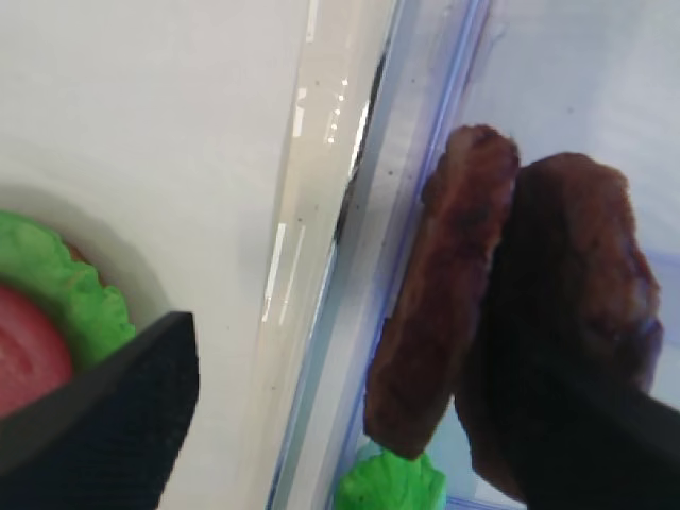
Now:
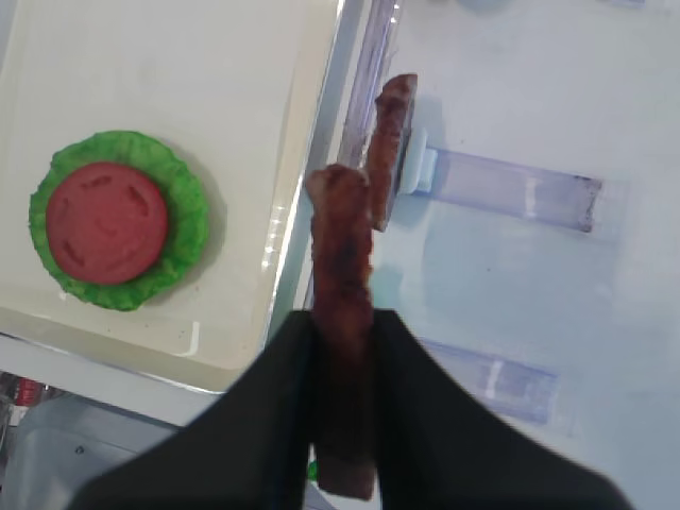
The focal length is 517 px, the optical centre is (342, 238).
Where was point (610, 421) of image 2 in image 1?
out of view
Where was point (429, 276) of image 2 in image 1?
hidden
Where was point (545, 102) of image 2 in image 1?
out of view
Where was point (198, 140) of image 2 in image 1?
[113, 199]
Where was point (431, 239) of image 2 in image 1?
hidden
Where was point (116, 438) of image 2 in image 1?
hidden
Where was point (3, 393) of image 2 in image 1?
out of view
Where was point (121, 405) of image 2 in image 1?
out of view
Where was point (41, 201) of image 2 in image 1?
out of view
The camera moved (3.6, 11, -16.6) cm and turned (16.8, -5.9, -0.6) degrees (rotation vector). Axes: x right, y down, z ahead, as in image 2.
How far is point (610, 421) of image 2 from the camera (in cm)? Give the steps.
Match in image 1: out of view, so can't triangulate
Depth ≈ 32.5 cm
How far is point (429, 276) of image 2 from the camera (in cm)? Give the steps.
Match in image 1: hidden, so can't triangulate
Depth ≈ 34.1 cm
